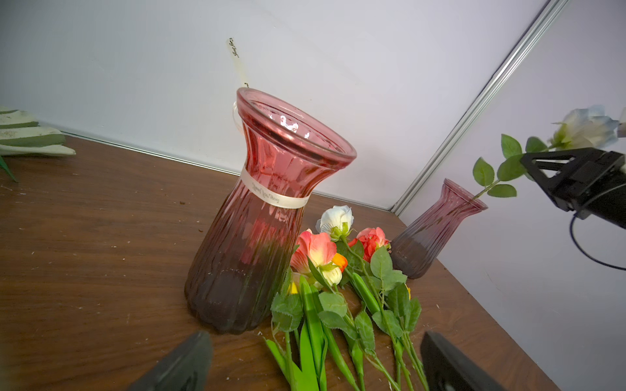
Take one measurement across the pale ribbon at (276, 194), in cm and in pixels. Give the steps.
Actual span ≈ 5.6 cm
Edge pixels: (240, 180), (304, 206)
Span in pixels = √((304 − 240)² + (206 − 180)²) = 69 px
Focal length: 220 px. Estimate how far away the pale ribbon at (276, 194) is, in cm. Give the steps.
Depth = focal length × actual span / span in pixels = 220 × 5.6 / 69 = 17.9 cm
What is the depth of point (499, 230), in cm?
63.5
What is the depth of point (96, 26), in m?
0.33
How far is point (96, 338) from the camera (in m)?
0.19
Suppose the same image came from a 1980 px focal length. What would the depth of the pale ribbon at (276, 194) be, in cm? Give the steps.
Depth = focal length × actual span / span in pixels = 1980 × 5.6 / 69 = 160.7 cm
